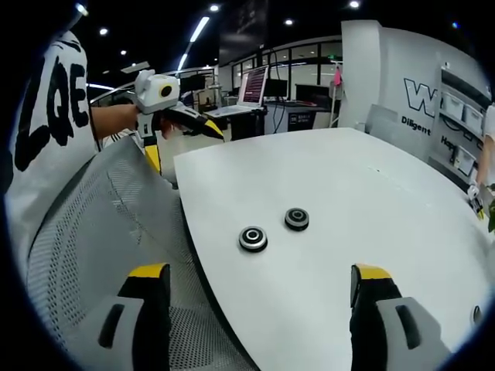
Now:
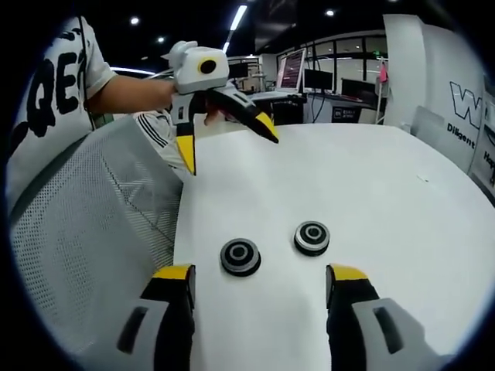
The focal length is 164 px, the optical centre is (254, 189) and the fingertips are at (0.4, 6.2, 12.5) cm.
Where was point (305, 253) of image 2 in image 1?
[294, 228]
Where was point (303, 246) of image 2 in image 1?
[292, 224]
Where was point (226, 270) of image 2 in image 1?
[244, 249]
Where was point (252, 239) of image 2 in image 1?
[255, 227]
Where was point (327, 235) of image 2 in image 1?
[307, 215]
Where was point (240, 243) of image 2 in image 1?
[251, 229]
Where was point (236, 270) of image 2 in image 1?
[253, 247]
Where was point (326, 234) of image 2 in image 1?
[306, 215]
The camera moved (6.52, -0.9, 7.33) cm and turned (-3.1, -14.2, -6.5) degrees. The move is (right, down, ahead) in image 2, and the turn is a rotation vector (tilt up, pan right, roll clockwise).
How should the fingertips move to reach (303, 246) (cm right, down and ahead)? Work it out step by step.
Match in image 1: (292, 224)
Lens distortion: small
With the camera's turn undone = (292, 224) rotated by (3.1, 14.2, 6.5) degrees = (333, 224)
Disparity in x = 333 - 303 = 30 px
Pixels from centre = 333 - 254 = 79 px
Depth = (focal length · move right - pixels from centre · move ahead) / disparity = (164 · 6.52 - 79 · 7.33) / 30 = (1069.28 - 579.07) / 30 = 490.21 / 30 = 16.3 cm
Right of the camera ≈ 5.3 cm
Down from the camera ≈ 6.2 cm
Offset = (right, down, depth) - fingertips = (5.3, 6.2, 16.3) - (0.4, 6.2, 12.5) = (4.9, 0.0, 3.8) cm
Between the fingers? no
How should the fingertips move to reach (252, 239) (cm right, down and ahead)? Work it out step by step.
Match in image 1: (255, 227)
Lens distortion: small
With the camera's turn undone = (255, 227) rotated by (3.1, 14.2, 6.5) degrees = (292, 221)
Disparity in x = 292 - 252 = 40 px
Pixels from centre = 292 - 254 = 38 px
Depth = (focal length · move right - pixels from centre · move ahead) / disparity = (164 · 6.52 - 38 · 7.33) / 40 = (1069.28 - 278.54) / 40 = 790.74 / 40 = 19.8 cm
Right of the camera ≈ -0.2 cm
Down from the camera ≈ 6.3 cm
Offset = (right, down, depth) - fingertips = (-0.2, 6.3, 19.8) - (0.4, 6.2, 12.5) = (-0.6, 0.1, 7.3) cm
Between the fingers? no
